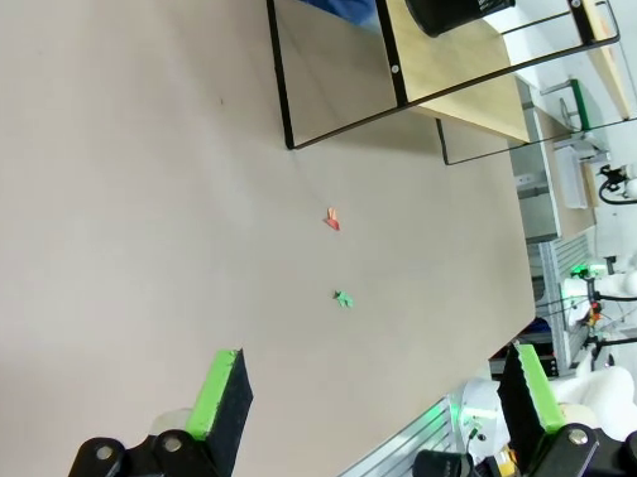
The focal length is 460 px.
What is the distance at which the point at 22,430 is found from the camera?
10.31 inches

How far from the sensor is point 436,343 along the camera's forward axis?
0.688 m

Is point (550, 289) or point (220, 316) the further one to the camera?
point (550, 289)

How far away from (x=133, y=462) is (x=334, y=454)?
445 millimetres

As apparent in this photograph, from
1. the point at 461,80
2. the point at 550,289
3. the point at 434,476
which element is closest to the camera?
the point at 461,80

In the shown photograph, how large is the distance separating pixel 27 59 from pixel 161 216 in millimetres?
180

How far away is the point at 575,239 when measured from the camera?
7.546ft

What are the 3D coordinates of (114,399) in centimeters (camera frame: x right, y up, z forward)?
(-16.2, -12.7, 32.3)

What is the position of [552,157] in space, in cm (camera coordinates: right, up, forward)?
(105.7, 36.7, 186.0)

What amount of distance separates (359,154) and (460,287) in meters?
0.322

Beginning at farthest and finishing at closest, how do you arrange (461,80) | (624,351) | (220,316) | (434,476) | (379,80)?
(624,351), (434,476), (379,80), (461,80), (220,316)

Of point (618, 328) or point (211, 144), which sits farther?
point (618, 328)

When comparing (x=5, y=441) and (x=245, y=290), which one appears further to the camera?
(x=245, y=290)

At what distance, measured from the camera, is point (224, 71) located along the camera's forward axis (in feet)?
1.485

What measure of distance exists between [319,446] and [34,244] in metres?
0.357

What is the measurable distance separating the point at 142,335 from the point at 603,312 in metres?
2.965

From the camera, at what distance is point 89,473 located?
8.5 cm

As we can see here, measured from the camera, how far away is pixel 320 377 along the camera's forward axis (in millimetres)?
493

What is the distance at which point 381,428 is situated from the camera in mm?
557

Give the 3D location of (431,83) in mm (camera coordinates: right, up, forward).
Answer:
(115, 159, 443)

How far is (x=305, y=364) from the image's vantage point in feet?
1.576

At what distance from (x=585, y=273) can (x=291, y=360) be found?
2264mm

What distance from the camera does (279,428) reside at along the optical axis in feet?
1.442
